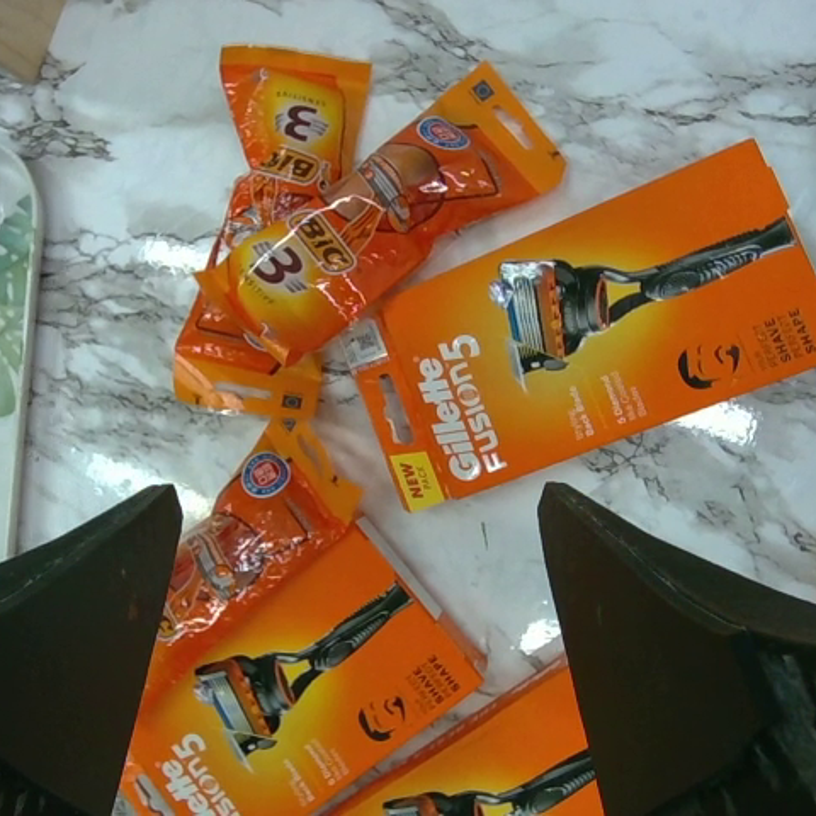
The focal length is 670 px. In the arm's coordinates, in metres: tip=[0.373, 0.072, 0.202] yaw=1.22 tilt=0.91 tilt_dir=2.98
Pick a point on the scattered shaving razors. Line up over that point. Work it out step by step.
Scattered shaving razors: pixel (602, 325)
Where the gripper would land: (452, 460)
Error right in the image: about 0.067 m
Error up in the image: about 0.059 m
Image right, in the arm's axes = (cos(yaw), sin(yaw)) = (cos(1.22), sin(1.22)) = (0.344, 0.939)
Image up, in the arm's axes = (-sin(yaw), cos(yaw)) = (-0.939, 0.344)
Move = error right * image right + error up * image up = 0.067 * (0.344, 0.939) + 0.059 * (-0.939, 0.344) = (-0.032, 0.083) m
New position = tip + move = (0.373, 0.072) + (-0.032, 0.083) = (0.341, 0.155) m
Length of the move = sqrt((-0.032)^2 + 0.083^2) = 0.089 m
Already lined up (within 0.02 m)? 0.089 >= 0.02, so no
